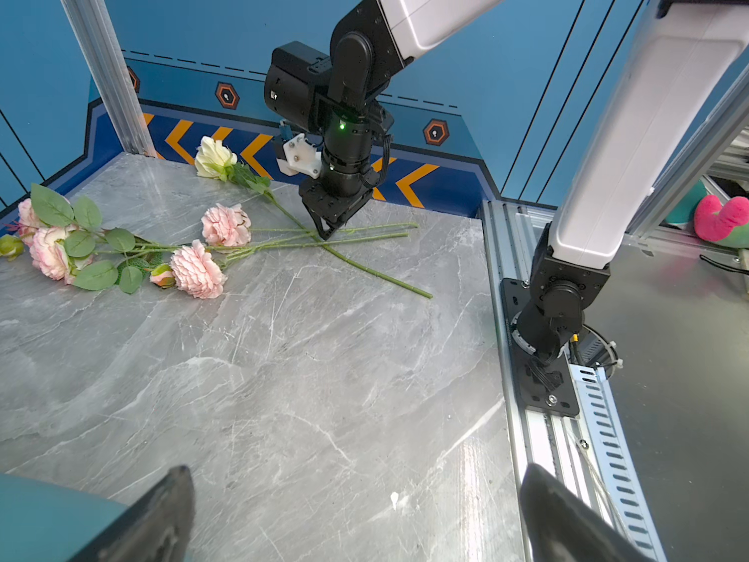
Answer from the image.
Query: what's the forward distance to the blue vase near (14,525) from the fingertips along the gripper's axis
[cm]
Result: 1.7
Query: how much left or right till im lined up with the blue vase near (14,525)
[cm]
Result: left: 13.1
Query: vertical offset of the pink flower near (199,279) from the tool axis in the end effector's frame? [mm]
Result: down: 87
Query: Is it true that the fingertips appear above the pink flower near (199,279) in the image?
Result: no
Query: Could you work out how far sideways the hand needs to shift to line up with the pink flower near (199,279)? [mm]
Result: left: 195
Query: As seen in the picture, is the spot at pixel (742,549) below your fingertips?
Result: yes
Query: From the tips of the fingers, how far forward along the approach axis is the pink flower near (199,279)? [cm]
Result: 32.4
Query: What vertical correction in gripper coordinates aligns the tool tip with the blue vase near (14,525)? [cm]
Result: down: 4.5
